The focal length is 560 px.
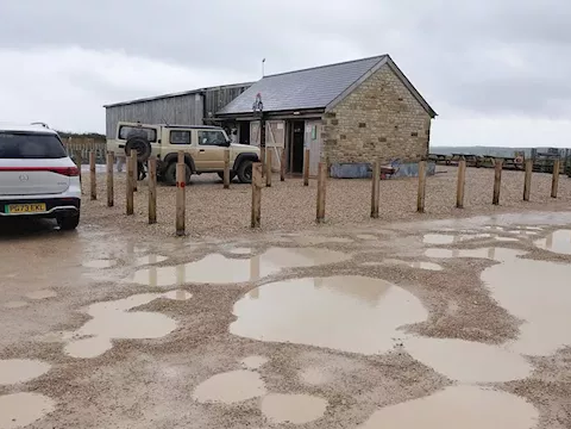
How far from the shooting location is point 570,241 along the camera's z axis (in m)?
8.99

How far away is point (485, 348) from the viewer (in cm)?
429

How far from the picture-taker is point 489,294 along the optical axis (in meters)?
5.73

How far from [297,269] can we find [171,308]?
1.93 m

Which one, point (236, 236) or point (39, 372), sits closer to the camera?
point (39, 372)

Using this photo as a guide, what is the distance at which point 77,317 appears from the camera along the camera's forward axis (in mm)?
4656

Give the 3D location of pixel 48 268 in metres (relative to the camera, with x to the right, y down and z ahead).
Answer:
(-2.69, 0.61, 6.25)

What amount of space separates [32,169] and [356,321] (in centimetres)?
517

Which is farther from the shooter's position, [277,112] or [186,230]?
[277,112]

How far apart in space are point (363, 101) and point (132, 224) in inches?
528

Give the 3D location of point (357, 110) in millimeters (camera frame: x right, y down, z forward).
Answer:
(2626, -3809, 20631)

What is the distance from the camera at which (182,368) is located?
3.73m

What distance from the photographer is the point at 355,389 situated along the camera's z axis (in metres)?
3.51

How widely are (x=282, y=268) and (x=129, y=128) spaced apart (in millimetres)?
10796

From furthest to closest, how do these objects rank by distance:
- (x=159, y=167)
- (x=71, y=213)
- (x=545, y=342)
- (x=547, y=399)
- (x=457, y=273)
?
1. (x=159, y=167)
2. (x=71, y=213)
3. (x=457, y=273)
4. (x=545, y=342)
5. (x=547, y=399)

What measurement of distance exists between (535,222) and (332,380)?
8.67 metres

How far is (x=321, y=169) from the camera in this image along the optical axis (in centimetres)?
1015

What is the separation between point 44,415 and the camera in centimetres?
305

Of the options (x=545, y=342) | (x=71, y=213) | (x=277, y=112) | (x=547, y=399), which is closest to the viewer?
(x=547, y=399)

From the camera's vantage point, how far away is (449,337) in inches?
176

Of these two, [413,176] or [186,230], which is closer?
[186,230]

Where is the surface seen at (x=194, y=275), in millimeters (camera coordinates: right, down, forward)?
(-1000, 673, 6115)

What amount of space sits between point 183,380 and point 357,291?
2.57 metres
